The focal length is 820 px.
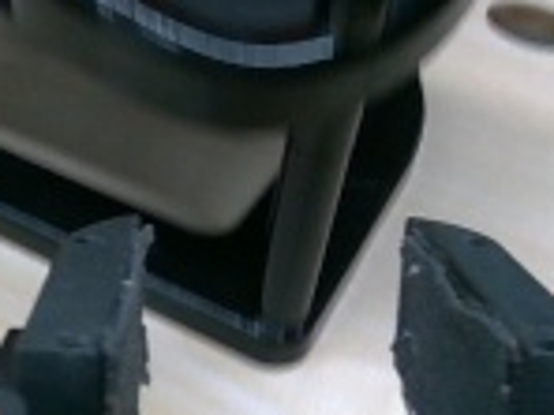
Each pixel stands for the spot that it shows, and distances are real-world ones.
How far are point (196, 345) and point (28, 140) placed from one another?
11.3 centimetres

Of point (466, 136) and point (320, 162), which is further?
point (466, 136)

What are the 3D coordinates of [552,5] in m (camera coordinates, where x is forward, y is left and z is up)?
(0.450, -0.145, 0.107)

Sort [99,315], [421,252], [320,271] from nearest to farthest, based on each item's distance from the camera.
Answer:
[99,315] < [421,252] < [320,271]

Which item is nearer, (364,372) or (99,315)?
(99,315)

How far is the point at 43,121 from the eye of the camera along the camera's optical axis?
0.31 metres

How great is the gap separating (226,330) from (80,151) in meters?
0.10

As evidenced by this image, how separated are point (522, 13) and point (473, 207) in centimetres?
17.0

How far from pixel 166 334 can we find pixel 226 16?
107 millimetres

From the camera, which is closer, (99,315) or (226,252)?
(99,315)

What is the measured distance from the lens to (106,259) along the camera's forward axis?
0.09m

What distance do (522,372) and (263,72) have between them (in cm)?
11.0

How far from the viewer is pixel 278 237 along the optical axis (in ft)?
0.71

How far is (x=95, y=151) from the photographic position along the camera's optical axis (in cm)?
30.2

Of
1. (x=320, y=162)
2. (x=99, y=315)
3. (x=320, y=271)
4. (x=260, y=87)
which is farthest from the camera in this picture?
(x=320, y=271)

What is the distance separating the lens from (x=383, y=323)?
10.27 inches

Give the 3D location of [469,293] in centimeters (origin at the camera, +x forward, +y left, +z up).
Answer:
(8.8, -2.0, -0.9)

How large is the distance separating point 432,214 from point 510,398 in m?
0.23

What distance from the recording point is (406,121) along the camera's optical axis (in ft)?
1.08

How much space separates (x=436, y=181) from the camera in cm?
32.1

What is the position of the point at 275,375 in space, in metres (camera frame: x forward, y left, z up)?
(0.240, 0.001, -0.050)

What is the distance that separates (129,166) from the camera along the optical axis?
29.8 cm

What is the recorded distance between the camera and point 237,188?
0.974ft
